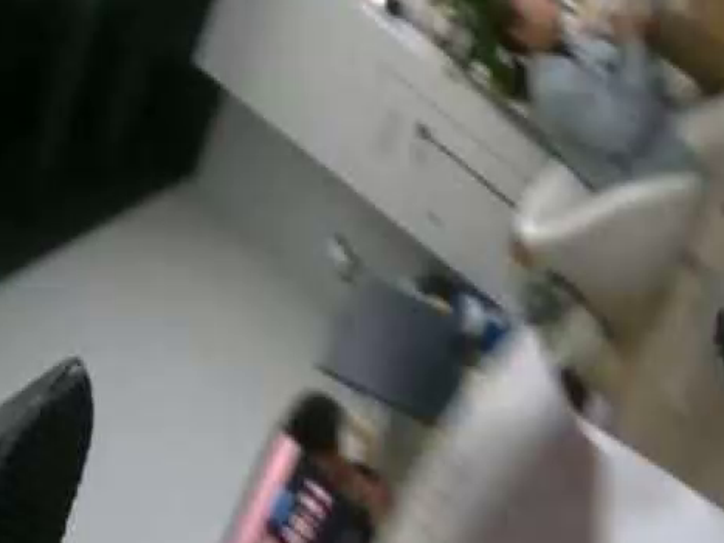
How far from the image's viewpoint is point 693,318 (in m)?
2.560

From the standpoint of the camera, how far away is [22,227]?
4699 mm

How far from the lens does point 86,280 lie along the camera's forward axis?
186.50 inches

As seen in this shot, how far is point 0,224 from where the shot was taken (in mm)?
4590

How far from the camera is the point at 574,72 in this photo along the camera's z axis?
239.2cm
